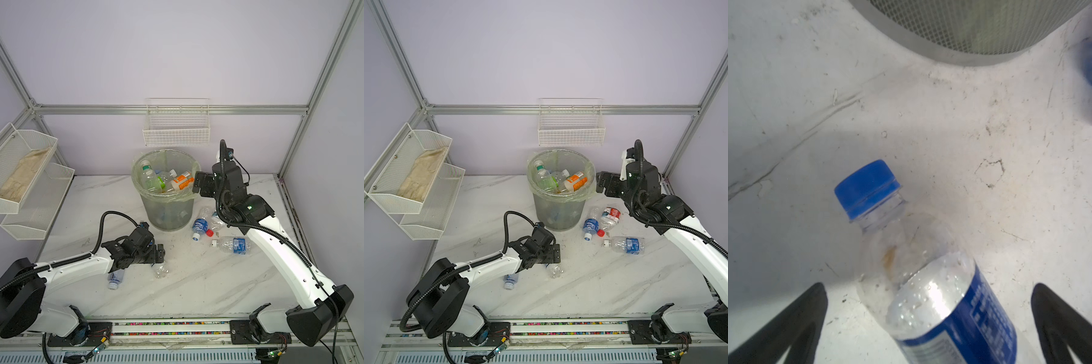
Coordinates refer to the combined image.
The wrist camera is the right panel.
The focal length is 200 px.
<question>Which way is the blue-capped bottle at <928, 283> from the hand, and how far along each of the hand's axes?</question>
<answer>0.001 meters to the left; 0.009 meters up; 0.001 meters back</answer>
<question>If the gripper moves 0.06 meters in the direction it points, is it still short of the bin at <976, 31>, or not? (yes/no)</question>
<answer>yes</answer>
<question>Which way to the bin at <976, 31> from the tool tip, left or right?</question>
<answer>right</answer>
